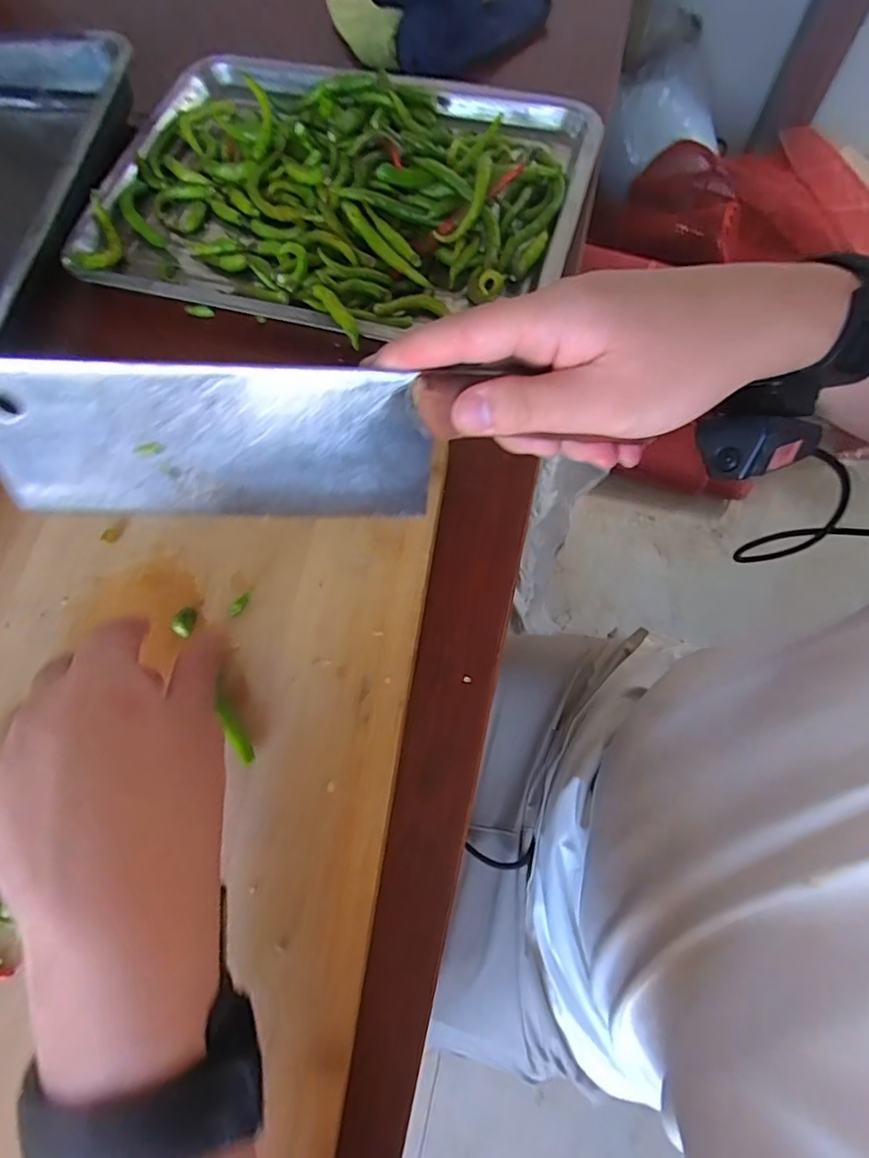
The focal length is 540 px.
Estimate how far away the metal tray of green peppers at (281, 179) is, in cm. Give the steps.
Edges: (101, 183), (572, 246)
Physical size ≈ 38.1 cm
Size in the image = √((572 - 101)² + (246 - 183)²) = 475 px
Depth = focal length · physical size / size in the image = 540 · 38.1 / 475 = 43.3 cm
